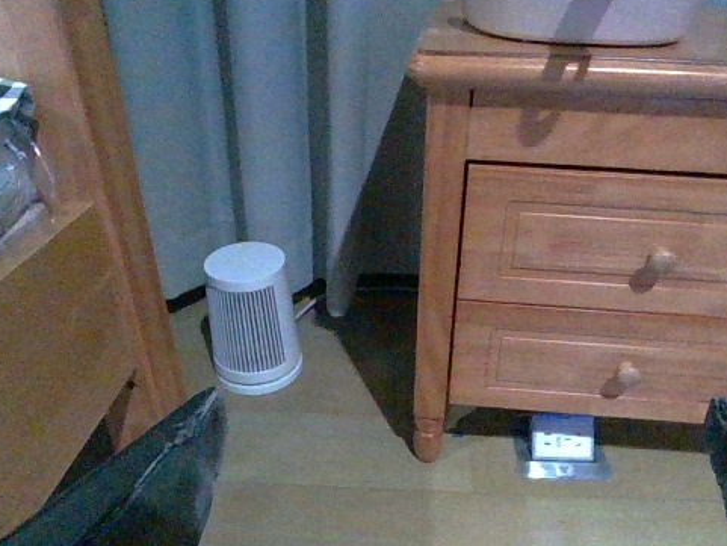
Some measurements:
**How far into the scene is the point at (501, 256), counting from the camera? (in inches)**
23.0 inches

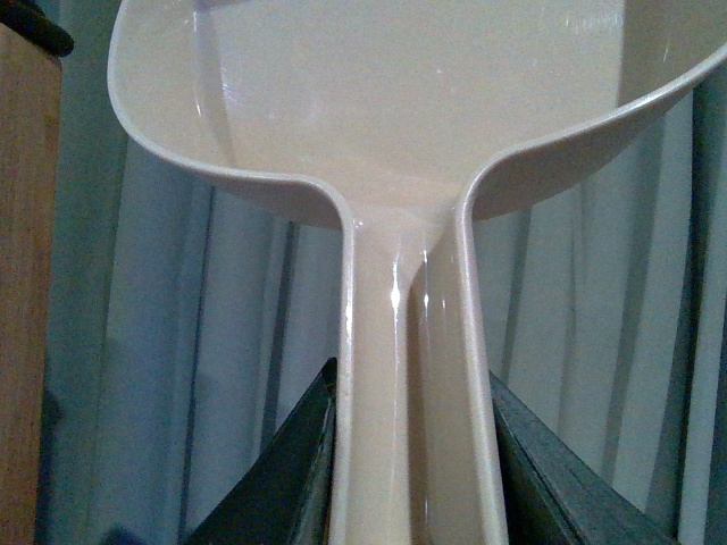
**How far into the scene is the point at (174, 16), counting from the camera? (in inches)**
7.5 inches

